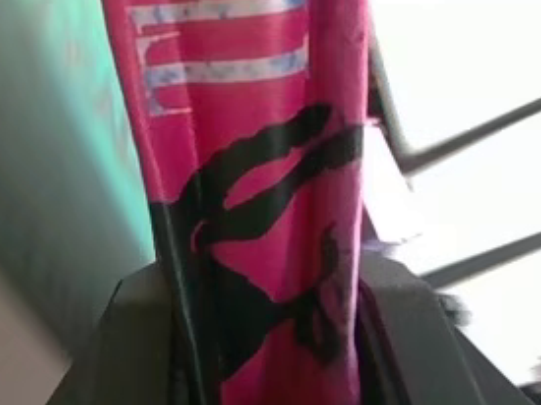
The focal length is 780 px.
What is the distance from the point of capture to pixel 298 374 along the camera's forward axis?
0.068m

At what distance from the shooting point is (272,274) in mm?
66

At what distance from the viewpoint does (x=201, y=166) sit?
2.53 inches

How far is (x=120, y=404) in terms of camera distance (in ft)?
0.207

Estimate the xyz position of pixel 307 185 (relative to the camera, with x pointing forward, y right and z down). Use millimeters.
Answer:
(65, 3, -1)

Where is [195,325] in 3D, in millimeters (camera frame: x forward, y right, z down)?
(67, -7, 11)

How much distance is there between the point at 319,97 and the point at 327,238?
0.012m

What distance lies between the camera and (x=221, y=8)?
0.205 feet

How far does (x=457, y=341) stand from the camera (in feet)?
0.240

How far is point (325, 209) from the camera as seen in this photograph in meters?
0.065

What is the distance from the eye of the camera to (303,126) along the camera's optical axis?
0.065 m

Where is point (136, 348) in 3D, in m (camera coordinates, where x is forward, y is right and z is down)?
(0.069, -0.012, 0.013)

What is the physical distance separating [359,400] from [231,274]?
16mm

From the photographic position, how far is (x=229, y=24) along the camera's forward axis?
0.063 m
